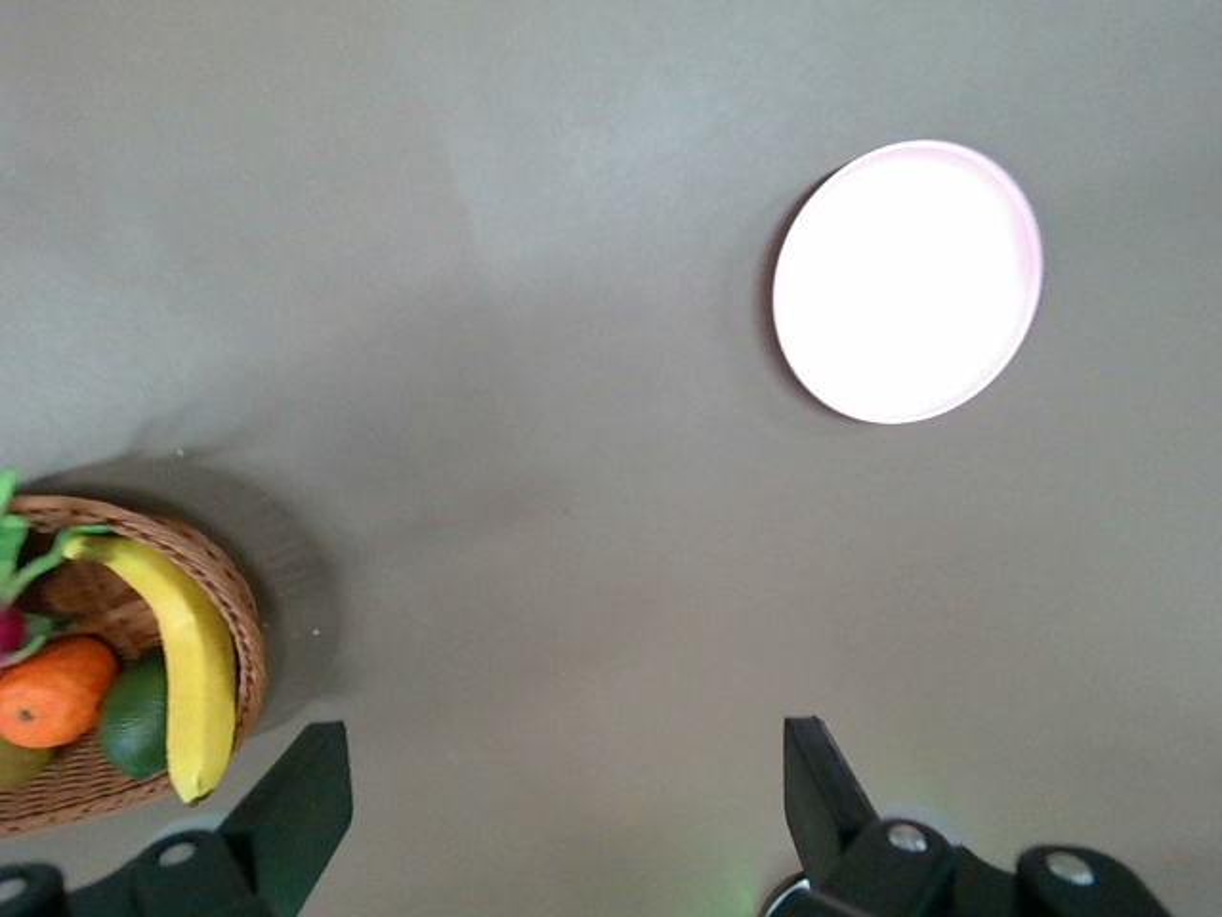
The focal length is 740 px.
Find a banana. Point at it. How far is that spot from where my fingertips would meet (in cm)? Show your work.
Where the fingertips would meet: pixel (567, 730), depth ~ 16.4 cm
Banana: pixel (197, 640), depth ~ 50.9 cm
Ahead = object depth - fingertip depth = 50.9 - 16.4 = 34.5 cm
Right of the fingertips ~ -27.9 cm
Down from the fingertips ~ 6.5 cm
Distance = sqrt(ahead**2 + right**2 + down**2) = sqrt(34.5**2 + (-27.9)**2 + 6.5**2) = 44.8 cm
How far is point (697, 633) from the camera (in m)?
0.618
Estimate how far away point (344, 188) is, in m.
0.497
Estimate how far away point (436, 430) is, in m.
0.550
